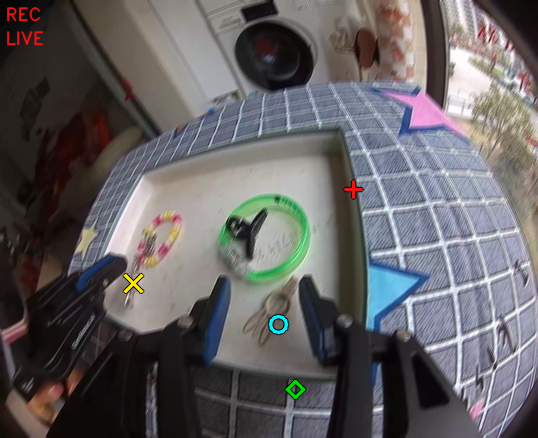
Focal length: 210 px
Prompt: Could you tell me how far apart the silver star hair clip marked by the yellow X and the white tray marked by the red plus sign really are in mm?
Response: My estimate is 241 mm.

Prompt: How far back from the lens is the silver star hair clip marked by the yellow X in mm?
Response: Approximately 199 mm.

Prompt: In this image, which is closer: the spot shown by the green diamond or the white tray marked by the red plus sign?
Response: The spot shown by the green diamond is closer.

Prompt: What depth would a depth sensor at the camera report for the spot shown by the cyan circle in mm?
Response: Roughly 136 mm.

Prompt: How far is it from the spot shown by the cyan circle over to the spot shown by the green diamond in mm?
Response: That's roughly 51 mm.

